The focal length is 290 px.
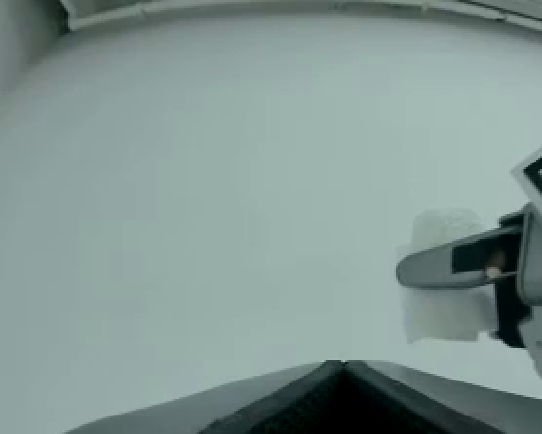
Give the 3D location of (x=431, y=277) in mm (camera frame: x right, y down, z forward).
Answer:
(123, 48, 203)

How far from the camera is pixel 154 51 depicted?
40.52 inches

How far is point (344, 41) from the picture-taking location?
98.5 centimetres

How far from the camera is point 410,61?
93.1 cm

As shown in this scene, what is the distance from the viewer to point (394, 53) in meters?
0.950

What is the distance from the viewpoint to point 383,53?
951 mm

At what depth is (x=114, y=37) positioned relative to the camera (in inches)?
43.65

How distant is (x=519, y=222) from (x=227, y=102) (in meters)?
0.880

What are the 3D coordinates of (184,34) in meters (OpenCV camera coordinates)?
(-0.362, -0.713, 1.061)

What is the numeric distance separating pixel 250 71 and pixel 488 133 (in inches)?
32.52

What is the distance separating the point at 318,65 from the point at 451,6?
0.724 metres

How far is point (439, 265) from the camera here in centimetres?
19.8

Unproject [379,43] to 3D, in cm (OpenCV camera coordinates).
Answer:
(39.0, -67.1, 97.5)

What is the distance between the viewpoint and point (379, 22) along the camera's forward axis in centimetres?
103.4

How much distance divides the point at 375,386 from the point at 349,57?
109.4cm

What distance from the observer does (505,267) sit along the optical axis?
6.53 inches

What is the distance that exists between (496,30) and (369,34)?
0.706m

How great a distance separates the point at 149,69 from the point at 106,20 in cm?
42.0
